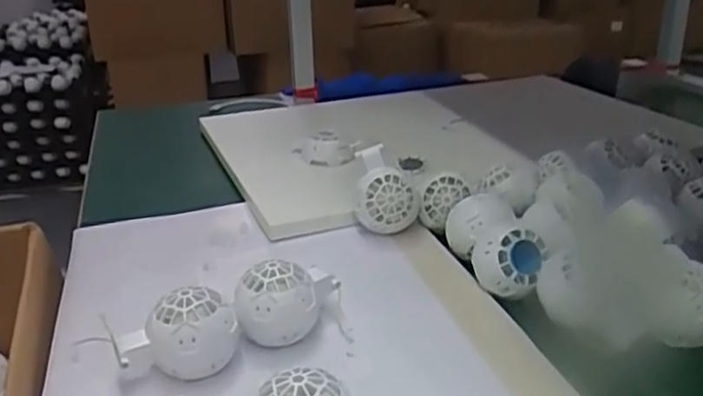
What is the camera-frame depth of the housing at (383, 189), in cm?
64.3
